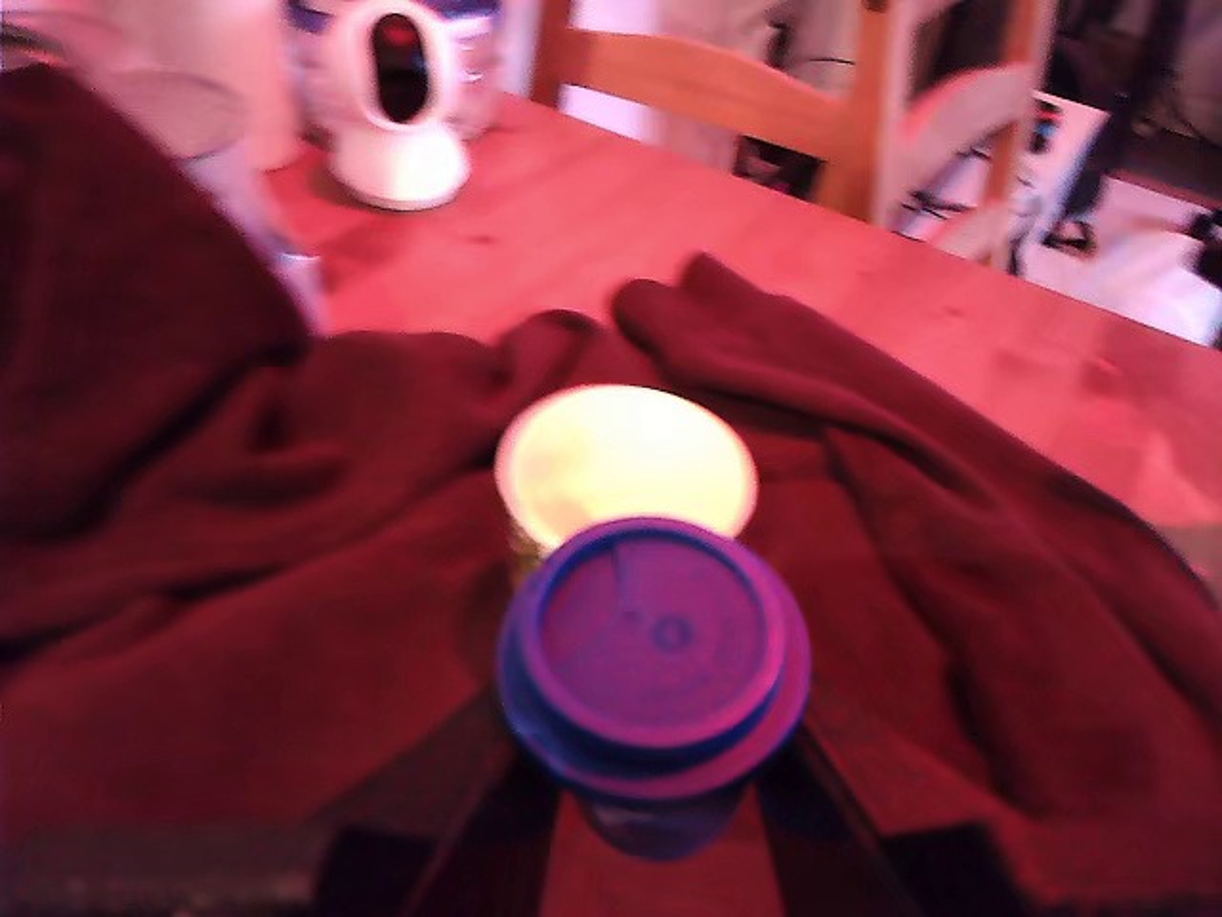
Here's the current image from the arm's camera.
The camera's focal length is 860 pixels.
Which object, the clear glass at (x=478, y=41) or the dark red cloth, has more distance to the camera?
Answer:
clear glass
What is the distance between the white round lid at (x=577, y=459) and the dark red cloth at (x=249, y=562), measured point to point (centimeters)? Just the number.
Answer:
13.2
